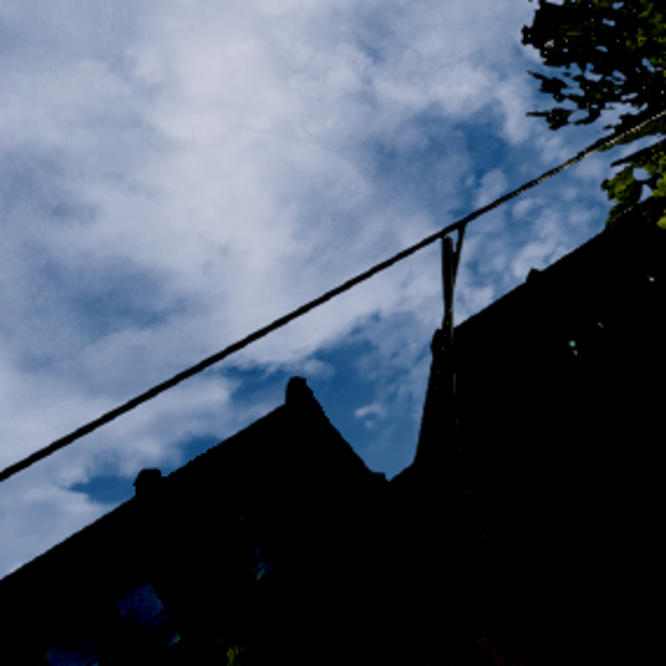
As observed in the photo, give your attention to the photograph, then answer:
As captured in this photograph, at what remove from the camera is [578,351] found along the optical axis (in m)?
27.5

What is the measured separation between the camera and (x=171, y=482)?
23358 mm

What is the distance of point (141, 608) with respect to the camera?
22.0 meters

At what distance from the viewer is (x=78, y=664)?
21255 mm

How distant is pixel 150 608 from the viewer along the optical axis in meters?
22.0

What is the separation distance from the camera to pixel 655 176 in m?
11.0

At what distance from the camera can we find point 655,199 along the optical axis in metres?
10.9
